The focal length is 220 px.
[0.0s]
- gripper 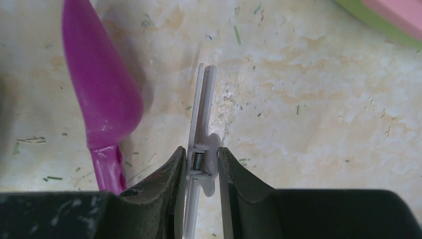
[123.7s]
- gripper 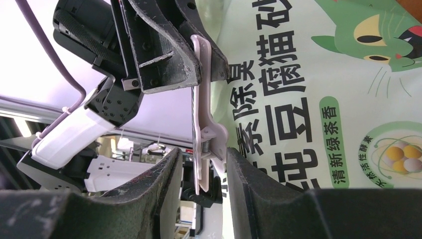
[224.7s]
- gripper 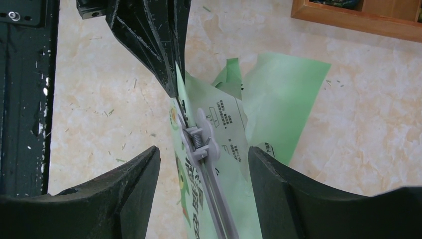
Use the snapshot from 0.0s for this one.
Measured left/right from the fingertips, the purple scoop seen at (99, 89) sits 2.9 in left.
